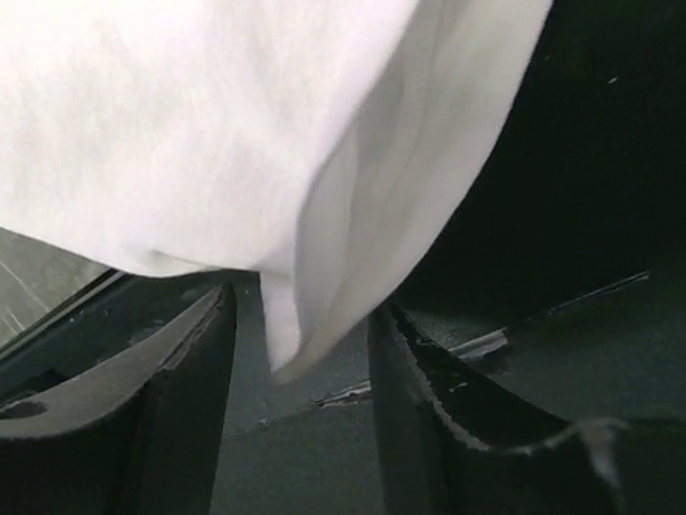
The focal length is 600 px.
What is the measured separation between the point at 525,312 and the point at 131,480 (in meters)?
0.102

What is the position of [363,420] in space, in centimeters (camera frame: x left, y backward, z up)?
(-0.6, -18.0, -4.8)

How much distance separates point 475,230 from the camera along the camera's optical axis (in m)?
0.138

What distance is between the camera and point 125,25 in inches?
5.23

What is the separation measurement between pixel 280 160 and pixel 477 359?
72 millimetres

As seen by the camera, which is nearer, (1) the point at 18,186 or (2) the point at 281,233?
(2) the point at 281,233

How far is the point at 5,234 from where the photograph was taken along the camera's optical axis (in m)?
0.182

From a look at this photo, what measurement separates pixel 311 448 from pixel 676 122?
0.139m

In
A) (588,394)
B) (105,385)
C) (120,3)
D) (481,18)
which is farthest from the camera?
(588,394)

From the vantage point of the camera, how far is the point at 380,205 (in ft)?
0.420

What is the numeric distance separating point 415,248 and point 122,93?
0.081 metres

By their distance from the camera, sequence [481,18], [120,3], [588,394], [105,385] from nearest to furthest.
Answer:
[105,385] → [481,18] → [120,3] → [588,394]

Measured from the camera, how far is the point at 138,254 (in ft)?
0.553

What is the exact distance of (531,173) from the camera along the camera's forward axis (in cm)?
12.7

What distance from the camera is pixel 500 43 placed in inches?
4.27

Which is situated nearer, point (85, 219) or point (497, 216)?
point (497, 216)

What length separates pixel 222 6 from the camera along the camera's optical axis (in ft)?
0.411

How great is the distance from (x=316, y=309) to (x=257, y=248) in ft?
0.082

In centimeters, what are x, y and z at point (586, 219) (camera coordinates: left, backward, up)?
(-5.3, -13.0, 0.8)

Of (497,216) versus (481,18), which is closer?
(481,18)

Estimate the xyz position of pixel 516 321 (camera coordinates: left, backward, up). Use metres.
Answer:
(-0.042, -0.147, -0.016)

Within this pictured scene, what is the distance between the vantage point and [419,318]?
6.09 inches

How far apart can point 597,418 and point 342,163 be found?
0.096 metres
